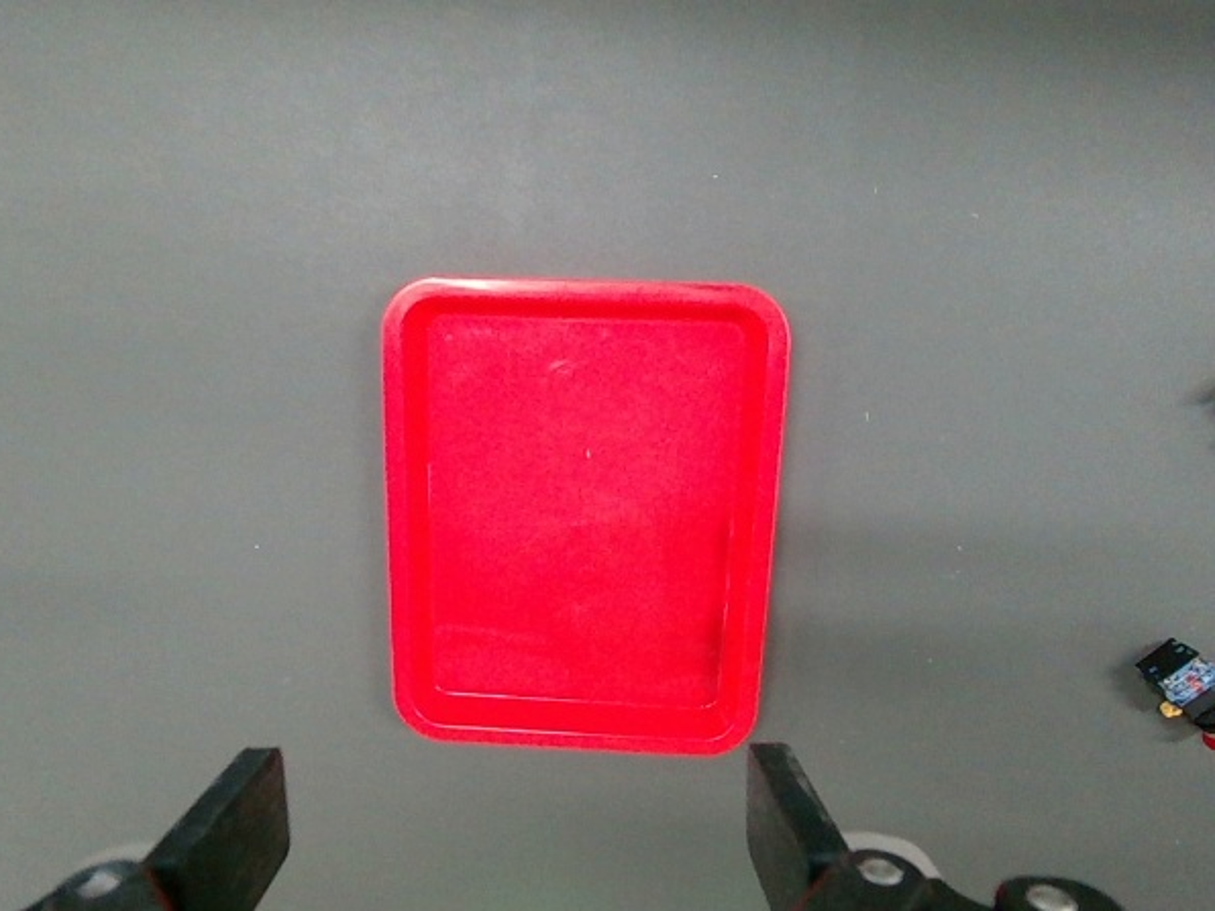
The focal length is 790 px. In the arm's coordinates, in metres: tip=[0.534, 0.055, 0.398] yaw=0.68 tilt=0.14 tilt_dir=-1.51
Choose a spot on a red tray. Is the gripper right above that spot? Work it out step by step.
Red tray: at (584, 520)
Spot straight below the gripper: (600, 472)
Error right in the picture ~ -0.013 m
Error up in the picture ~ -0.035 m
Picture right, in the arm's axes = (cos(yaw), sin(yaw)) = (cos(0.68), sin(0.68)) = (0.778, 0.629)
Picture up, in the arm's axes = (-sin(yaw), cos(yaw)) = (-0.629, 0.778)
Move = error right * picture right + error up * picture up = -0.013 * (0.778, 0.629) + (-0.035) * (-0.629, 0.778) = (0.012, -0.035) m
New position = tip + move = (0.534, 0.055) + (0.012, -0.035) = (0.546, 0.020) m
Length of the move = sqrt(0.012**2 + (-0.035)**2) = 0.037 m
Lined up (within 0.02 m)? 0.037 >= 0.02, so no
